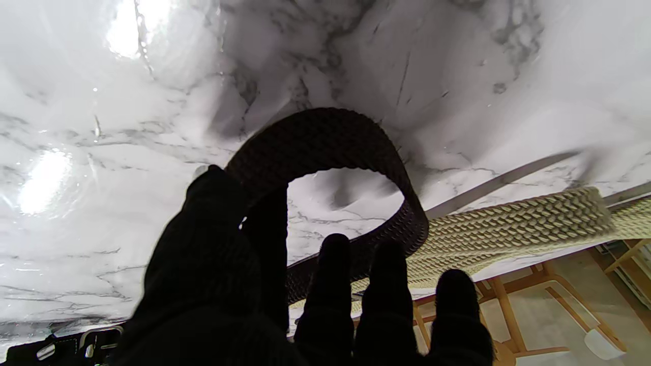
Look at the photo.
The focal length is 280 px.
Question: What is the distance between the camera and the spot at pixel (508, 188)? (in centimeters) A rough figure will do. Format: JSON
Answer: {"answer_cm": 20}

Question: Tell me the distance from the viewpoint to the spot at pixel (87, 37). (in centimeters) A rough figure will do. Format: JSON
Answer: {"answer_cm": 8}

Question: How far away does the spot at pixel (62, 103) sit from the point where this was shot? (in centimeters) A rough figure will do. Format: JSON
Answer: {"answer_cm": 10}

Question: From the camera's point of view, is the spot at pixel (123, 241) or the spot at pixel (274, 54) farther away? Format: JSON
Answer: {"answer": "spot at pixel (123, 241)"}

